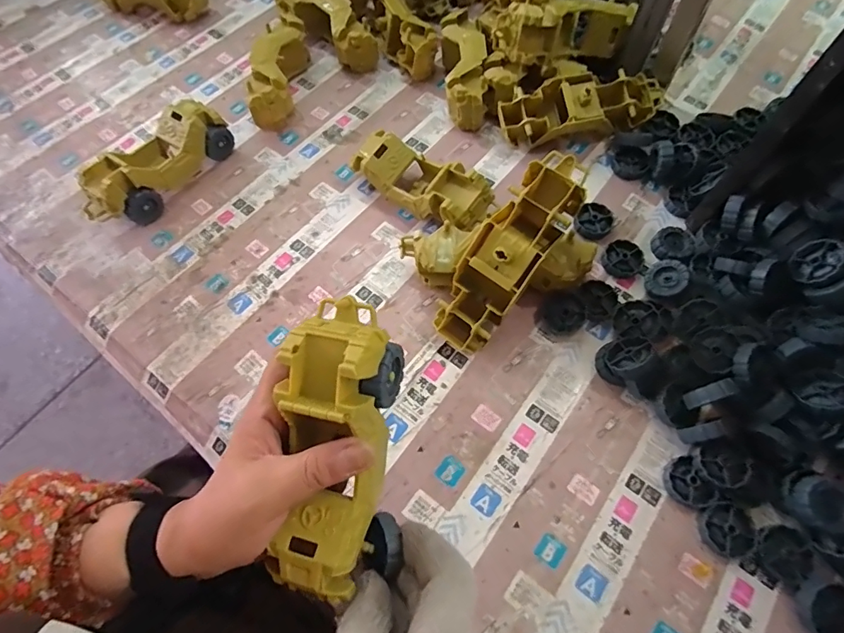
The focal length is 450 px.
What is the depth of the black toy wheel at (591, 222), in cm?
46.9
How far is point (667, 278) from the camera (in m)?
0.425
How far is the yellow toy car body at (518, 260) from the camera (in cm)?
38.6
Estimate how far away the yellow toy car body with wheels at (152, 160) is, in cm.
49.3
